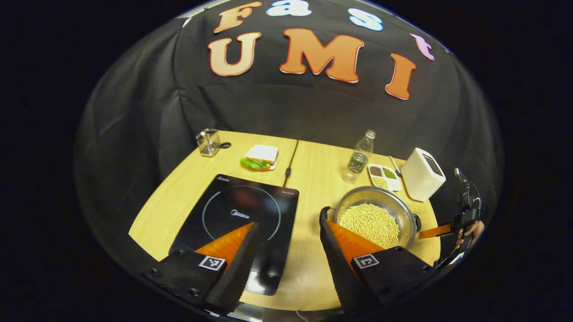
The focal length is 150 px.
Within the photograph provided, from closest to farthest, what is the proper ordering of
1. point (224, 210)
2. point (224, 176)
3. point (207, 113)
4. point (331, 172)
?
1. point (224, 210)
2. point (224, 176)
3. point (331, 172)
4. point (207, 113)

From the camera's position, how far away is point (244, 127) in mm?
751

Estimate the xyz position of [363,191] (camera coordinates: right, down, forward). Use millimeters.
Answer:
(225, 92, 363)

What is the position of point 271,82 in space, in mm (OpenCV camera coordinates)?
(-66, -410, 543)

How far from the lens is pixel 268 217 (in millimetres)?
317

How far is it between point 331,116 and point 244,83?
449 mm

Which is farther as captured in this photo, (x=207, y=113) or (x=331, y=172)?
(x=207, y=113)

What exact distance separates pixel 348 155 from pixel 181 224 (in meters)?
0.729

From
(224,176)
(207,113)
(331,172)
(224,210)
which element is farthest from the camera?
(207,113)

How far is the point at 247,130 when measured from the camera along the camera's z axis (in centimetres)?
76.1

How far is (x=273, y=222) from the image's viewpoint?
1.014ft

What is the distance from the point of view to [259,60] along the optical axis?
18.43 inches

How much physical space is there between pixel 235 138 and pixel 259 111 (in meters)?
0.204

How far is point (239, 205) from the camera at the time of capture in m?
0.336

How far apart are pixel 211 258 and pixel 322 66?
2.217ft

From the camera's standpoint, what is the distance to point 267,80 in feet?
1.766

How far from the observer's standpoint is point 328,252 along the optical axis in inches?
3.88

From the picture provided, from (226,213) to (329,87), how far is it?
63.7cm

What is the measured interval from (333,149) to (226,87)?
0.655 meters

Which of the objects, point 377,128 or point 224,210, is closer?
point 224,210

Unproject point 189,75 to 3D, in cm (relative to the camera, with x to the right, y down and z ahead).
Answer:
(-56.1, -57.8, 53.1)

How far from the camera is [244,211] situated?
12.65 inches

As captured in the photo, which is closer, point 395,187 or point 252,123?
point 395,187
